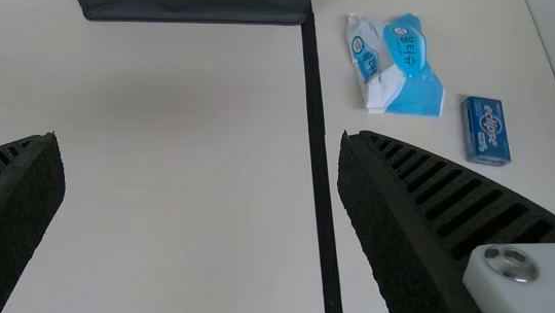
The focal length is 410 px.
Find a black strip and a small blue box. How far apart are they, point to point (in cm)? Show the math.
Black strip: at (320, 161), depth ~ 45.6 cm
Small blue box: at (484, 131), depth ~ 45.5 cm
Offset across the image ~ 19.1 cm
Depth offset = 45.6 - 45.5 = 0.1 cm
Straight-line distance = sqrt(offset across the image**2 + depth offset**2) = sqrt(19.1**2 + 0.1**2) = 19.1 cm
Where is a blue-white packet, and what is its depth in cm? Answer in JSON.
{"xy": [398, 68], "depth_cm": 44.0}
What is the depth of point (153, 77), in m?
0.50
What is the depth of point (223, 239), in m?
0.42
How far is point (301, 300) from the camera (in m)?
0.39
